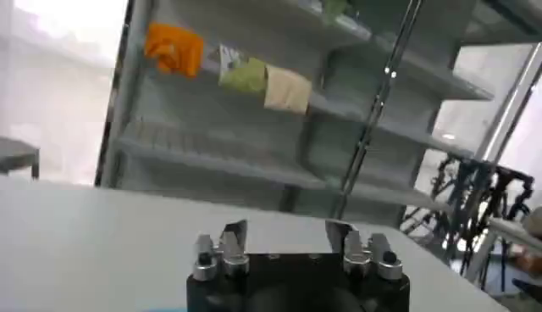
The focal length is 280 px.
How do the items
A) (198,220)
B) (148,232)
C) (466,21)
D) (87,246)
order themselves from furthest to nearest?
(466,21) → (198,220) → (148,232) → (87,246)

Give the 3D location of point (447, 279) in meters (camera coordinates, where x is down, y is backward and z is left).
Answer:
(0.258, -0.597, -0.379)

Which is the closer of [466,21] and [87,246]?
[87,246]

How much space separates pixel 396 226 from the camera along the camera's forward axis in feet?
6.708

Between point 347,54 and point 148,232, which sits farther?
point 347,54

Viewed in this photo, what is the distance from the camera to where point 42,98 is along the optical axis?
1337mm

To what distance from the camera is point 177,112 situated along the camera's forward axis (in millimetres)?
1353

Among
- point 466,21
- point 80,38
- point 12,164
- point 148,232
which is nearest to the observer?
point 148,232

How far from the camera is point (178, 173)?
1.401 m

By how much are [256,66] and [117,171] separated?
2.677 feet

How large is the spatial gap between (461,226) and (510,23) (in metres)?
1.224

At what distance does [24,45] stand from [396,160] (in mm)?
2142

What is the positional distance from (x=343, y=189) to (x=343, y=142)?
0.791 ft

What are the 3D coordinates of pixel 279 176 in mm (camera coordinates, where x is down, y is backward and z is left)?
(75, -1223, -31)

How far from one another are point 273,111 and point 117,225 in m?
1.179

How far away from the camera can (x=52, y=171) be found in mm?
1424

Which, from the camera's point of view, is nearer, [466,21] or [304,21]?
[304,21]

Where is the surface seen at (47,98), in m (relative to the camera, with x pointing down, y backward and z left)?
(-0.294, -1.341, 1.085)

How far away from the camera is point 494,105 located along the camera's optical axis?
182.4cm

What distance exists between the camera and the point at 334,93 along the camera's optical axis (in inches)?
57.65

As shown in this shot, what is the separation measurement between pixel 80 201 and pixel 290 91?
33.58 inches

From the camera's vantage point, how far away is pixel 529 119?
305.2 cm

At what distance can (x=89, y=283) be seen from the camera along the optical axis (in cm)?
30.2
